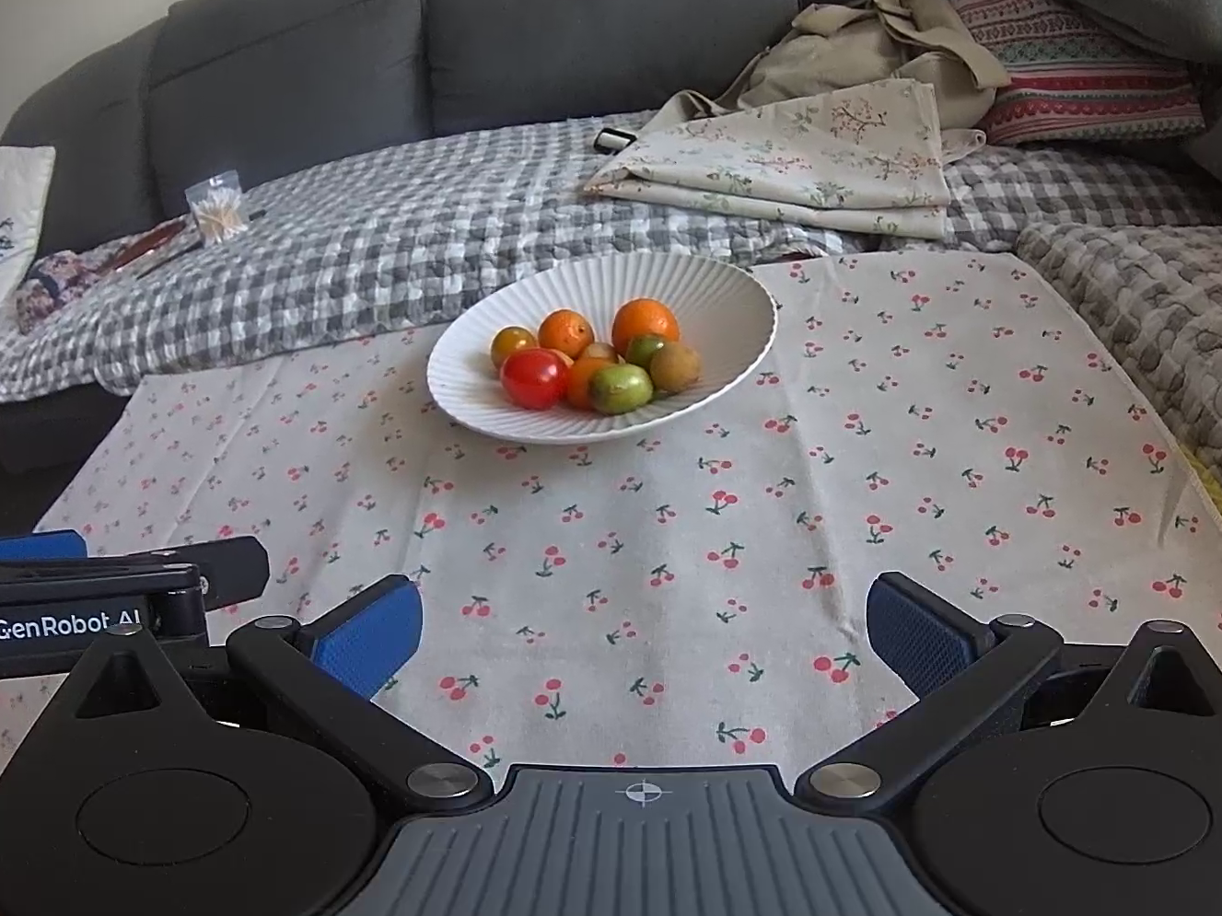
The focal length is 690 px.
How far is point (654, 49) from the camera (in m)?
0.868
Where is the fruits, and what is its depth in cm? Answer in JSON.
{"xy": [595, 364], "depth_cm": 40.1}
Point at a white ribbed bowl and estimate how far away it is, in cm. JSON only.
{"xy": [718, 294], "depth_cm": 45.1}
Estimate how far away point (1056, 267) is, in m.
0.425
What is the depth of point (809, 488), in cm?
33.8
